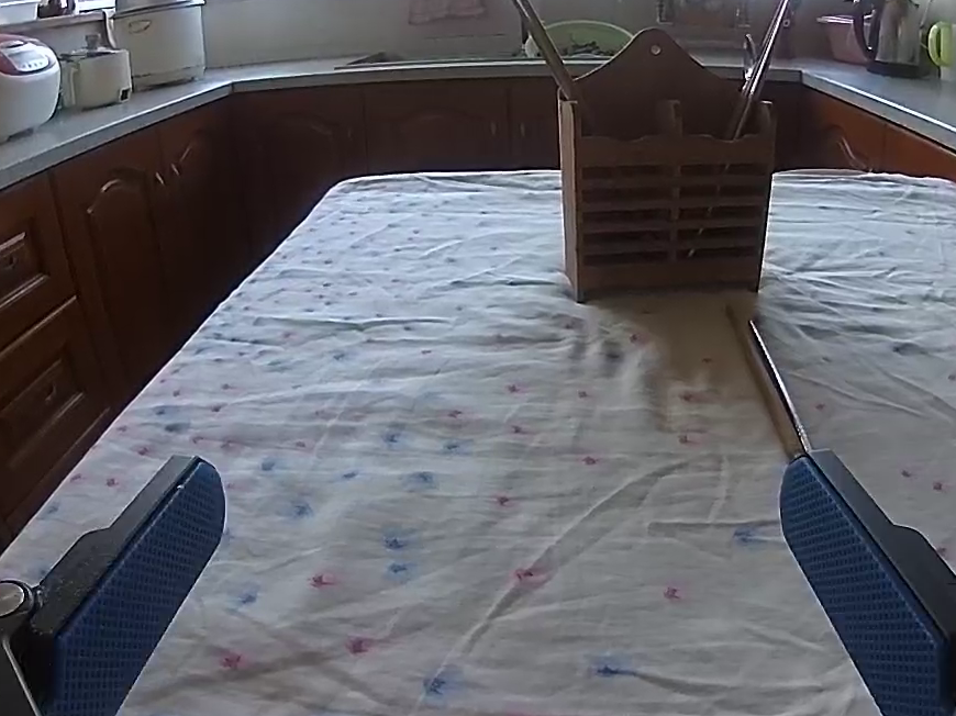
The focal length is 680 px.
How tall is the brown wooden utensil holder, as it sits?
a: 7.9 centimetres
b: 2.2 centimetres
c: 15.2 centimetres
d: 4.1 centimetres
c: 15.2 centimetres
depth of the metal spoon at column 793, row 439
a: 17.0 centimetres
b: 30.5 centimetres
b: 30.5 centimetres
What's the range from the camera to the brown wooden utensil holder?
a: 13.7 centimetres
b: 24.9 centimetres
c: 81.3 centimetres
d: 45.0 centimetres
d: 45.0 centimetres
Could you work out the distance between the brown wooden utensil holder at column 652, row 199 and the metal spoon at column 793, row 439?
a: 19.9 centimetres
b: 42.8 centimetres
a: 19.9 centimetres
